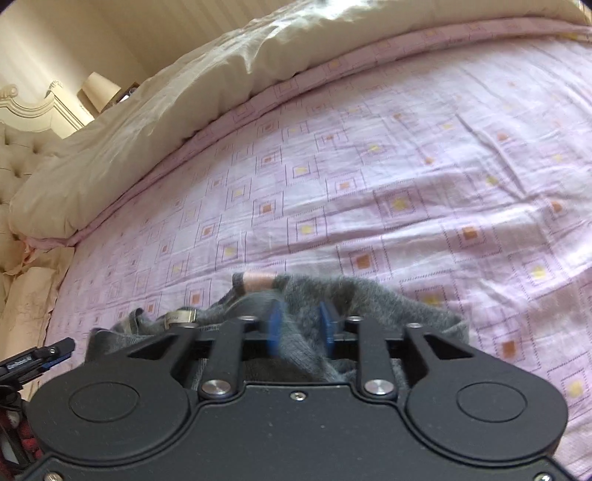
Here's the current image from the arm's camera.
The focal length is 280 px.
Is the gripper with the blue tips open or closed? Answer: The gripper is open, with a gap between its blue tips.
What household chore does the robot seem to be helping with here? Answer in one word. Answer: Laundry
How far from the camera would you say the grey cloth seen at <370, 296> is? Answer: 6.4 in
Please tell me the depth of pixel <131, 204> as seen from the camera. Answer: 19.4 in
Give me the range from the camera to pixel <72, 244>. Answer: 22.8 in
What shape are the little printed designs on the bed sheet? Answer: The printed designs are squares, many with smaller squares inside them.
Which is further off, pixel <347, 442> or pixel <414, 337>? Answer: pixel <414, 337>
